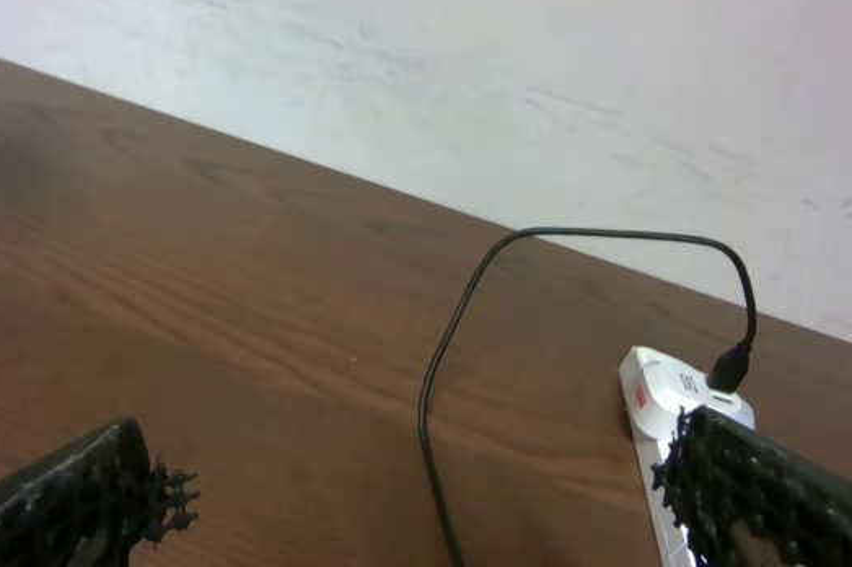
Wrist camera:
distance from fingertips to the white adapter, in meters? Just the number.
0.289
